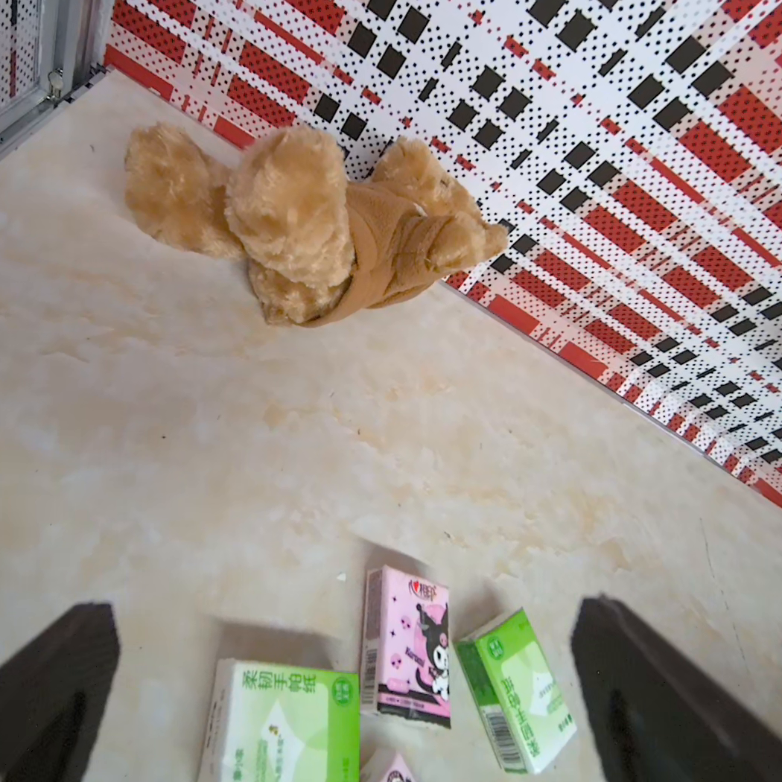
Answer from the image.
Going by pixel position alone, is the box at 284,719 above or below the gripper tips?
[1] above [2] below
2
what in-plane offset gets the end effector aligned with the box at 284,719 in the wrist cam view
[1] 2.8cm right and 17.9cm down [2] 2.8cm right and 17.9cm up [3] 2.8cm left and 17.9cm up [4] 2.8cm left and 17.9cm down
4
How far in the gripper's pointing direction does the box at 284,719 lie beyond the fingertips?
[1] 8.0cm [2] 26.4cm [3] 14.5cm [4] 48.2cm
1
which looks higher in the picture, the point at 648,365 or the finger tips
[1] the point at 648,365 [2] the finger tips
1
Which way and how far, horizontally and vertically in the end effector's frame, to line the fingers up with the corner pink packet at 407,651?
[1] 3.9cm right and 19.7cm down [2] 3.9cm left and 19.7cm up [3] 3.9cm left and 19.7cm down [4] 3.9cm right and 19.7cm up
1
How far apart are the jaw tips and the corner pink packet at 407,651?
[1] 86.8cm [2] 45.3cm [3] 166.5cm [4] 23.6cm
4
